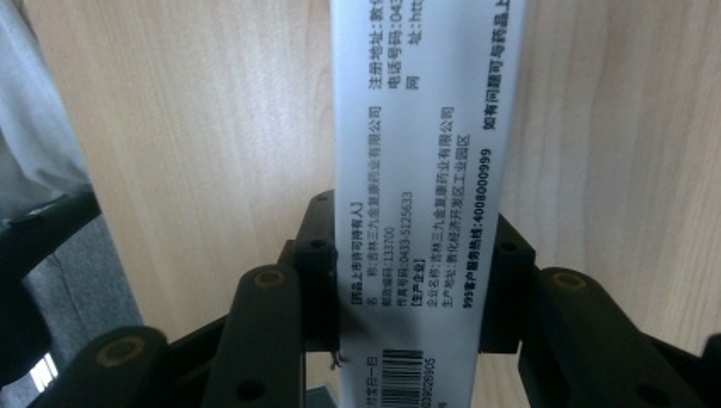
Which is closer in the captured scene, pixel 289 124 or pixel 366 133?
pixel 366 133

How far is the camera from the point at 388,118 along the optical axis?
0.207 feet

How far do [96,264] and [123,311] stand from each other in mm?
158

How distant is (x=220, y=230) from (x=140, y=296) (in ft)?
0.22

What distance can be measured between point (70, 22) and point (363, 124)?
0.17m

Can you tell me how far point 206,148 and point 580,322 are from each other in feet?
0.53

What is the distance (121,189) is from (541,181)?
0.20 meters

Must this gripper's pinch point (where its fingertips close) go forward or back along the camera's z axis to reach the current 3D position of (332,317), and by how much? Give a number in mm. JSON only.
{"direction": "back", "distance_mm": 33}

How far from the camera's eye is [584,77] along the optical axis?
0.481 feet

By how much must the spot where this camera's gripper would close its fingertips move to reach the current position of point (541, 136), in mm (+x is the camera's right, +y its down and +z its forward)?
(69, -37, 44)

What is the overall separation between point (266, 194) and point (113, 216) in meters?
0.08

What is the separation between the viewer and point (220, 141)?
16.9cm

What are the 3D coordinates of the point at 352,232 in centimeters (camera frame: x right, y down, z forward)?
(-0.1, 0.5, 7.1)

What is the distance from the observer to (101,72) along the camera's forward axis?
0.16m

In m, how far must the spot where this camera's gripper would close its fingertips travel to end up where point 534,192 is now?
0.09

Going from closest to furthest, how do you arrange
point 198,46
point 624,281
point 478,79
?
point 478,79 → point 198,46 → point 624,281

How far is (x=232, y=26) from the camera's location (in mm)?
150

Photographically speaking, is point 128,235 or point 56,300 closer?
point 128,235

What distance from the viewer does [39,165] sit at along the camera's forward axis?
0.790ft

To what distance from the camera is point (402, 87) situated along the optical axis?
0.201 feet

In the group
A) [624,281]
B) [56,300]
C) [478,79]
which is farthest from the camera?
[56,300]

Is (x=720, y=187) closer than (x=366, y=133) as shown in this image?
No

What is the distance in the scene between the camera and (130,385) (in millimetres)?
50

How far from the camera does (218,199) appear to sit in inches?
7.06

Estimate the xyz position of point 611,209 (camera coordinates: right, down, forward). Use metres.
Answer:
(0.114, 0.002, 0.165)

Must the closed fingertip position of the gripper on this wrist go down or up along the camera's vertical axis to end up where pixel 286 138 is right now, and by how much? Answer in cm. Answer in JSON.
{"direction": "up", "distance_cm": 3.8}

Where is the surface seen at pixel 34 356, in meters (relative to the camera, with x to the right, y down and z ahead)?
(-0.202, 0.094, 0.228)
